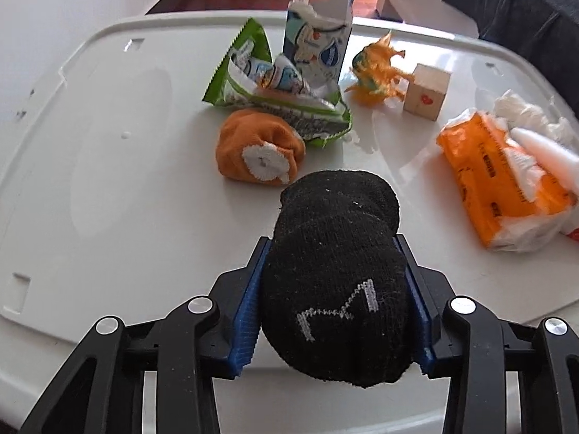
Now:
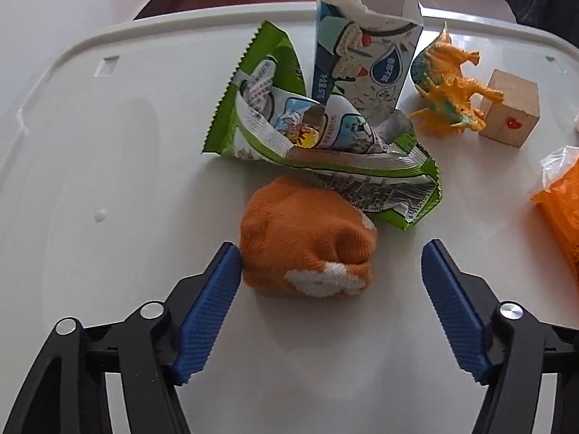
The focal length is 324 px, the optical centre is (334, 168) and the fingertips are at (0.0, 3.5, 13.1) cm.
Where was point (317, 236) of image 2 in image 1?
[262, 128]
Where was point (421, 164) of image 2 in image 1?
[342, 113]
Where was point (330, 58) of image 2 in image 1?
[292, 47]
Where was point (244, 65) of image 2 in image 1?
[235, 44]
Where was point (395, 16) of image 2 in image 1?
[334, 19]
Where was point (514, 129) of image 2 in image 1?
[428, 104]
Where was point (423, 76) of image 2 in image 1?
[358, 63]
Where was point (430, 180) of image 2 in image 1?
[346, 122]
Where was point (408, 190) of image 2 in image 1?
[331, 128]
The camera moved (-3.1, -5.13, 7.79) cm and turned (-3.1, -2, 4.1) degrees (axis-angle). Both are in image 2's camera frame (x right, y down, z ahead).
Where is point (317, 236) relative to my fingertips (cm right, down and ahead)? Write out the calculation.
Same point in image 1: (262, 128)
Lens distortion: small
With the camera's turn undone = (262, 128) rotated by (3.1, 2, -4.1) degrees = (270, 115)
Disparity in y = 115 − 236 = -121 px
Pixels from centre = 115 − 168 = -53 px
Depth = (focal length × move down − pixels from centre × move ahead) ÷ disparity = (324 × (-5.13) − (-53) × 7.79) ÷ (-121) = (-1662.12 − (-412.87)) ÷ (-121) = -1249.25 ÷ (-121) = 10.3 cm
Right of the camera = (x − centre x) × depth ÷ focal length = (317 − 334) × 10.3 ÷ 324 = -0.5 cm
Down from the camera = (y − centre y) × depth ÷ focal length = (236 − 168) × 10.3 ÷ 324 = 2.2 cm
Offset = (right, down, depth) − fingertips = (-0.5, 2.2, 10.3) − (0.0, 3.5, 13.1) = (-0.5, -1.3, -2.8) cm
If I closed now, would that point be between the fingertips? no
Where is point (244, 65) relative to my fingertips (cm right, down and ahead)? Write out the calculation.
Same point in image 1: (235, 44)
Lens distortion: too large to triangulate
Depth by eye ≈ 13.8 cm
Right of the camera ≈ -4.1 cm
Down from the camera ≈ -4.7 cm
Offset = (right, down, depth) − fingertips = (-4.1, -4.7, 13.8) − (0.0, 3.5, 13.1) = (-4.1, -8.2, 0.7) cm
If I closed now, would that point be between the fingertips? no
